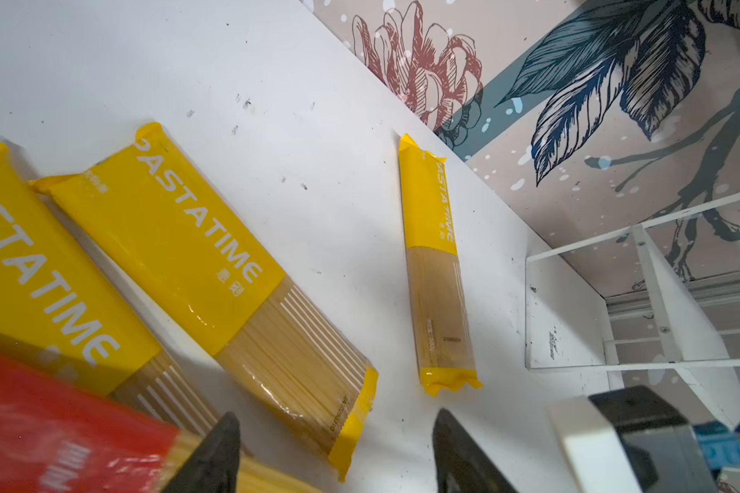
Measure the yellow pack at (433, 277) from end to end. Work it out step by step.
Physical size ≈ 30.1 cm
Opposite edges: (410, 138), (452, 390)
Size in pixels = √((452 - 410)² + (390 - 138)²) = 255 px
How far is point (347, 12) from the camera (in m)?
0.462
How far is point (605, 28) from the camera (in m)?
0.410
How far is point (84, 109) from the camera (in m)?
0.231
